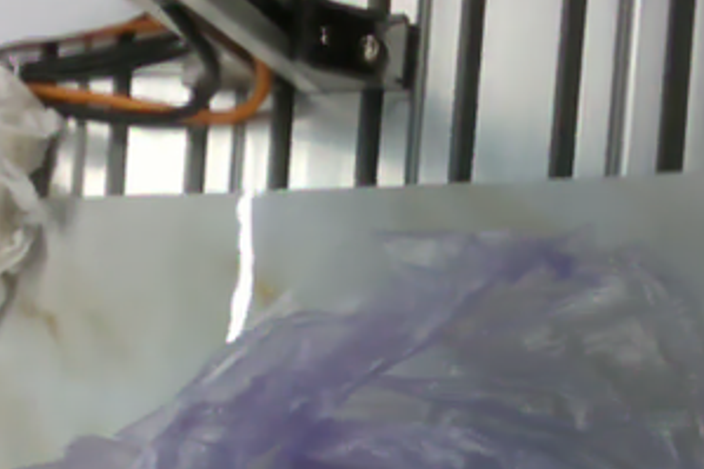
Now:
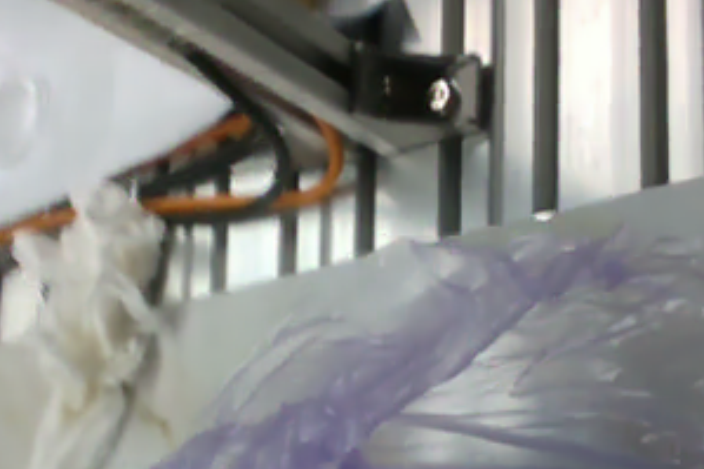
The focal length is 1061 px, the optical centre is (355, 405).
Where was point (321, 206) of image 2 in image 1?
[234, 126]
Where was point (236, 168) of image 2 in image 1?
[140, 71]
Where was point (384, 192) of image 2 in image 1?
[302, 124]
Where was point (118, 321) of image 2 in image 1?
[5, 211]
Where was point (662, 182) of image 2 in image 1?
[571, 168]
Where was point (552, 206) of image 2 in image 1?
[466, 169]
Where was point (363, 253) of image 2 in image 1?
[279, 182]
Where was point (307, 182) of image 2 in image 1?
[221, 102]
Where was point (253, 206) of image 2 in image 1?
[160, 115]
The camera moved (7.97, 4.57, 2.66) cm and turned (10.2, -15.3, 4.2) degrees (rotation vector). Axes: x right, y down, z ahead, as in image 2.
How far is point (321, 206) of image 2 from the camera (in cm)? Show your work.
In image 1: (234, 126)
Lens distortion: small
Without the rotation = (234, 126) rotated by (-10.2, 15.3, -4.2) degrees = (506, 320)
Shift in x = 506 − 321 = 185 px
Pixels from centre = 506 − 355 = 151 px
Depth = (focal length × move right − pixels from centre × move ahead) ÷ shift = (1061 × 7.97 − 151 × 2.66) ÷ 185 = (8456.17 − 401.66) ÷ 185 = 8054.51 ÷ 185 = 43.5 cm
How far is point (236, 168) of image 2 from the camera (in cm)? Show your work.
In image 1: (140, 71)
Lens distortion: small
Without the rotation = (140, 71) rotated by (-10.2, 15.3, -4.2) degrees = (414, 280)
Shift in x = 414 − 236 = 178 px
Pixels from centre = 414 − 355 = 59 px
Depth = (focal length × move right − pixels from centre × move ahead) ÷ shift = (1061 × 7.97 − 59 × 2.66) ÷ 178 = (8456.17 − 156.94) ÷ 178 = 8299.23 ÷ 178 = 46.6 cm
